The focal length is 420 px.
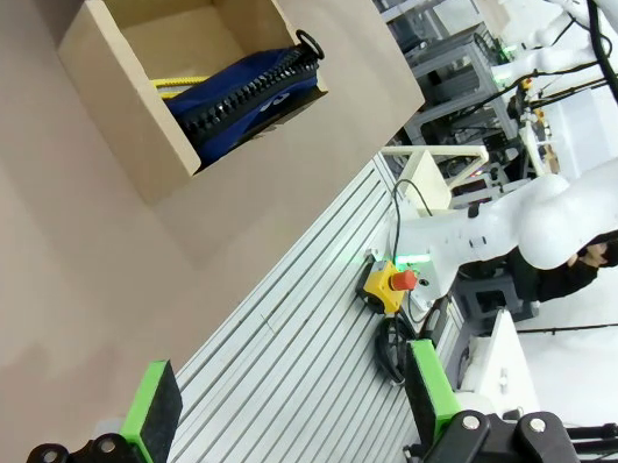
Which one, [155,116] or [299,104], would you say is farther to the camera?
[299,104]

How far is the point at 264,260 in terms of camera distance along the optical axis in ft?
1.559

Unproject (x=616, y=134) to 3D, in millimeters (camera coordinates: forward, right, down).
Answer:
(2129, 1947, -621)

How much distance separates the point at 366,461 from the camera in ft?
2.433

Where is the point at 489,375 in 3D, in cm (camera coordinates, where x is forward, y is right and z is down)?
(97.0, 46.3, 36.2)

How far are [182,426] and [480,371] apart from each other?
0.772m

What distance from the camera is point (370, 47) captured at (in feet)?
2.556

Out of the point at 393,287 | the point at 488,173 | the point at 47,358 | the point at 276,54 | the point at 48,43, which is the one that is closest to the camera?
the point at 47,358

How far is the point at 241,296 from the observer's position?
0.440 meters

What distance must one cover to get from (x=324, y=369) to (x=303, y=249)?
0.690 ft

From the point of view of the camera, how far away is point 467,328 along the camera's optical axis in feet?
8.949

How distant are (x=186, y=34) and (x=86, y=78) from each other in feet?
0.549

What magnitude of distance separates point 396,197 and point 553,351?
7.252 ft

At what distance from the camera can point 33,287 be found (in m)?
0.284

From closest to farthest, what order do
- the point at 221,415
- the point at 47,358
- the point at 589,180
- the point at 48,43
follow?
the point at 47,358
the point at 48,43
the point at 221,415
the point at 589,180

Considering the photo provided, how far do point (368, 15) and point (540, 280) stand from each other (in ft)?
7.239

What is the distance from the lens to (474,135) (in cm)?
249.2

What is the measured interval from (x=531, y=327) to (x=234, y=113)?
9.682 ft

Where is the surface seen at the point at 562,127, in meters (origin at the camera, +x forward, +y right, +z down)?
(2.062, 1.447, -0.595)

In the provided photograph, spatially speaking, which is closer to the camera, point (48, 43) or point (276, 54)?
point (48, 43)

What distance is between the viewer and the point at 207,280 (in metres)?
0.413

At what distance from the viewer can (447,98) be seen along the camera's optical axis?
2538 mm
